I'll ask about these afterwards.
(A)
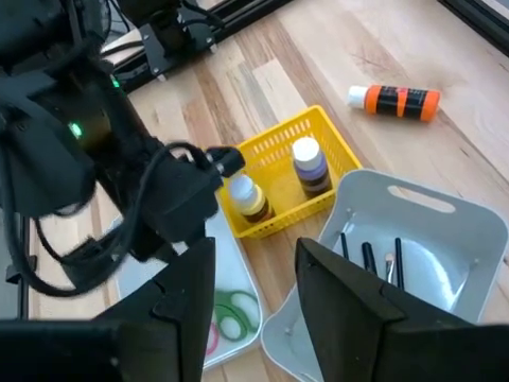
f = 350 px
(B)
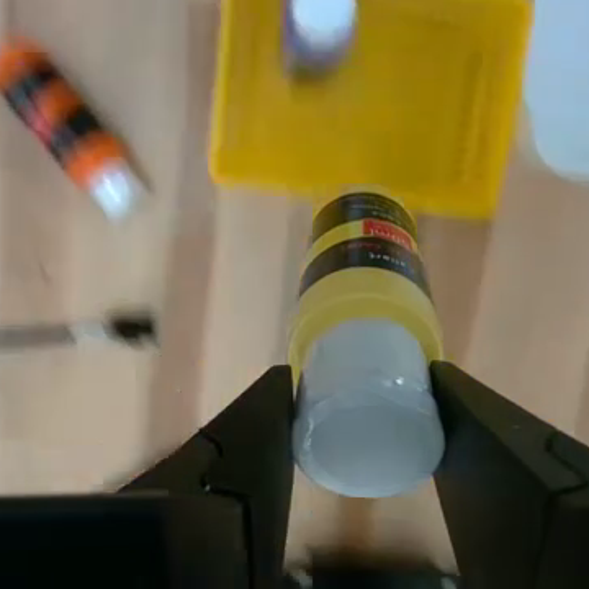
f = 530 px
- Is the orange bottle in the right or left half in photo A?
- Right
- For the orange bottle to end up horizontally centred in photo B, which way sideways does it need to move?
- Right
